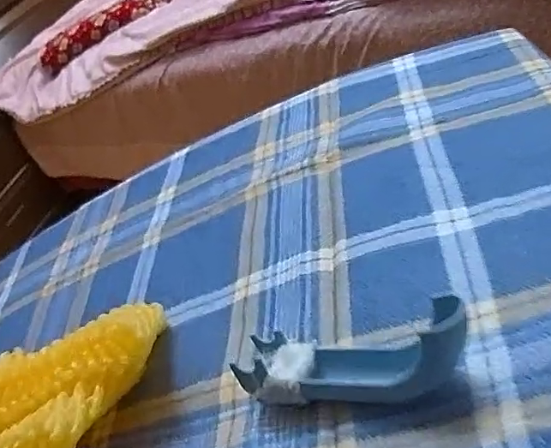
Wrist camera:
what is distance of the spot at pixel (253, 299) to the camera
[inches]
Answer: Looks like 8.1in.
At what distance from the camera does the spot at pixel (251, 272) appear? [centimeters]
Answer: The camera is 21.9cm from the spot at pixel (251, 272).
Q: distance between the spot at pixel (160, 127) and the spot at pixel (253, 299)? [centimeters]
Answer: That's roughly 105.1cm.
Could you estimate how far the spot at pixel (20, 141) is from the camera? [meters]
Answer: I'd say 1.720m.
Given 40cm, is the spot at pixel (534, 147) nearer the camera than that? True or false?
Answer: True.
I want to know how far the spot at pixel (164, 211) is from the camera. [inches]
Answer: About 11.9in from the camera.
